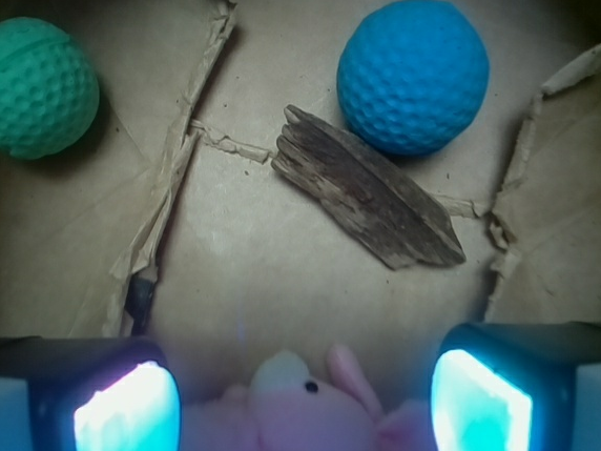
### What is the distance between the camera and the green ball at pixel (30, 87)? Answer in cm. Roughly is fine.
About 8 centimetres.

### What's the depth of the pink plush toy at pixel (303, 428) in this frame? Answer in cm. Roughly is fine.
About 8 centimetres.

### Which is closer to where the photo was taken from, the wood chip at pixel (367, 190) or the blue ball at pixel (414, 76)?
The blue ball.

